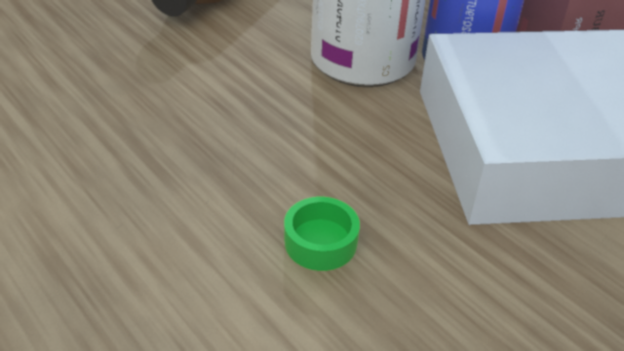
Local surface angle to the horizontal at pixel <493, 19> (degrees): 90
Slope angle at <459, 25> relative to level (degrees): 90
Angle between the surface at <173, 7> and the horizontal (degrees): 90
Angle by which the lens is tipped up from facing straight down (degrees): 48
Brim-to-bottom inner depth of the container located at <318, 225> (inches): 0.5
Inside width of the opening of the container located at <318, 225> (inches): 1.1
